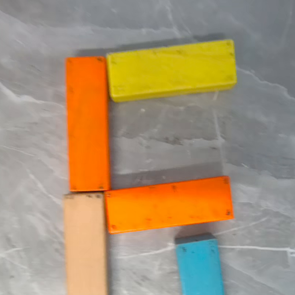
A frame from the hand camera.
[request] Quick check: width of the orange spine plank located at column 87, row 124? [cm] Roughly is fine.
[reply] Side to side, the width of the orange spine plank located at column 87, row 124 is about 3 cm.
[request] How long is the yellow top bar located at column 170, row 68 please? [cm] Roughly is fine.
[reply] The longest side of the yellow top bar located at column 170, row 68 is approximately 9 cm.
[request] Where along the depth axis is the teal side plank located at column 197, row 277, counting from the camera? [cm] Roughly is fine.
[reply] The distance from the camera to the teal side plank located at column 197, row 277 is 18 cm.
